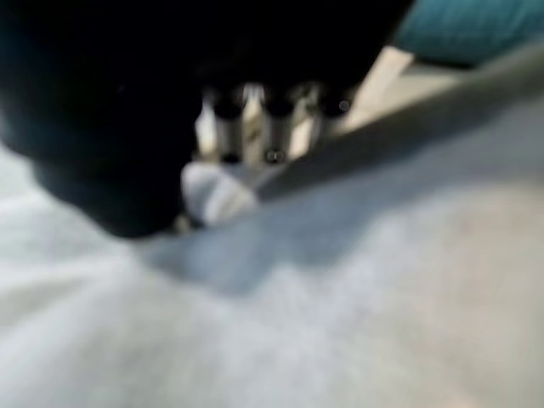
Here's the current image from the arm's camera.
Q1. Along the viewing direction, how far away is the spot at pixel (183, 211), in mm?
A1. 107

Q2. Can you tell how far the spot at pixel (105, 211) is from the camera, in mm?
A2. 78

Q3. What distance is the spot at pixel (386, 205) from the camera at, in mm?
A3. 104

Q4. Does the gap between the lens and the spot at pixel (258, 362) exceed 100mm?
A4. No

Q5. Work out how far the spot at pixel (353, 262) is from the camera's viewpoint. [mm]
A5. 95

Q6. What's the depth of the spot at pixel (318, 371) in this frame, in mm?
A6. 77

